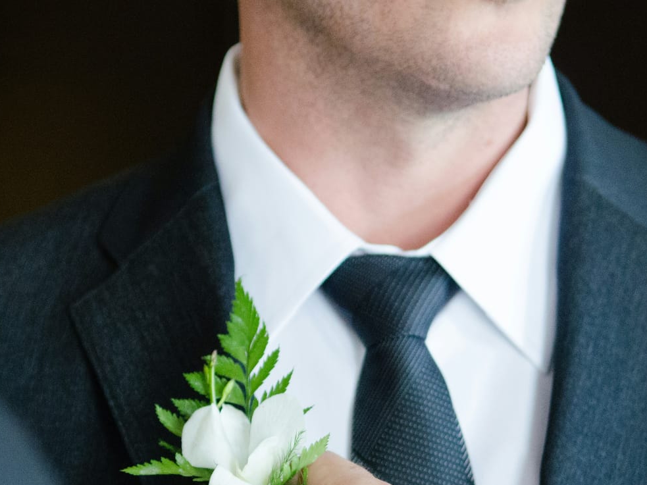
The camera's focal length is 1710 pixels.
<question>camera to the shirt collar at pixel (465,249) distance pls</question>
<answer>81.0 centimeters</answer>
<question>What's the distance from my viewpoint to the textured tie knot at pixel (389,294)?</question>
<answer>80.4 centimeters</answer>
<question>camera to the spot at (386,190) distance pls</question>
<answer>85.7 centimeters</answer>
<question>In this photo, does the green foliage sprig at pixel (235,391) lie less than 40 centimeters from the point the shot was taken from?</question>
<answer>No</answer>
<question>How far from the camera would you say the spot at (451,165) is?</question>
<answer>85.1 centimeters</answer>
